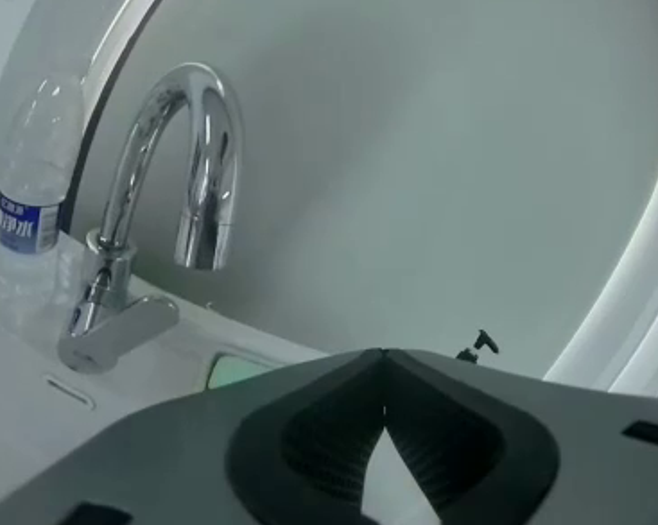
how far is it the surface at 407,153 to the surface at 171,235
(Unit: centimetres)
I get 45.4cm.
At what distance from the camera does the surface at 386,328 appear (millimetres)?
Close to 611mm.
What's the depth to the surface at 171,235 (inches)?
Roughly 18.6in from the viewpoint.
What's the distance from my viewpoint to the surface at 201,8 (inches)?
12.5in.
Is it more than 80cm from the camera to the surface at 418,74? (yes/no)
no
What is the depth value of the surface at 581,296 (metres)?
The surface at 581,296 sits about 0.702m away.
